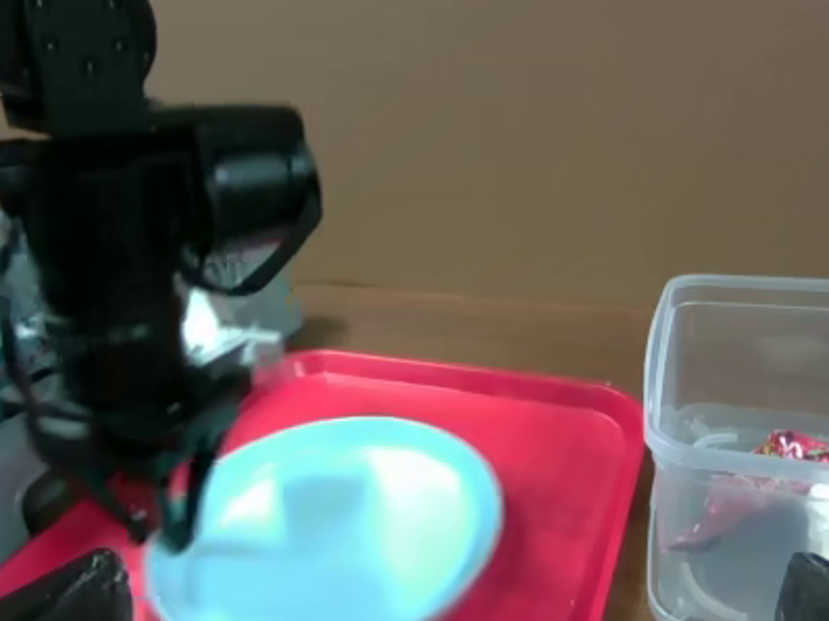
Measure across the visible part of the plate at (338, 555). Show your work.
True size ≈ 18.5 cm
Edge pixels: (147, 584), (500, 505)
Size in pixels = √((500 - 147)² + (584 - 505)²) = 362 px
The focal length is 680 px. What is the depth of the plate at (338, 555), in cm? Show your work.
Depth = focal length · true size / size in pixels = 680 · 18.5 / 362 = 34.8 cm
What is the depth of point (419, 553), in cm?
35.1
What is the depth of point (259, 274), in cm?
29.1
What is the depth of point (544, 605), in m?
0.318
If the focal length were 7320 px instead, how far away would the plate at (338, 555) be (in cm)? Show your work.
Depth = focal length · true size / size in pixels = 7320 · 18.5 / 362 = 374.1 cm
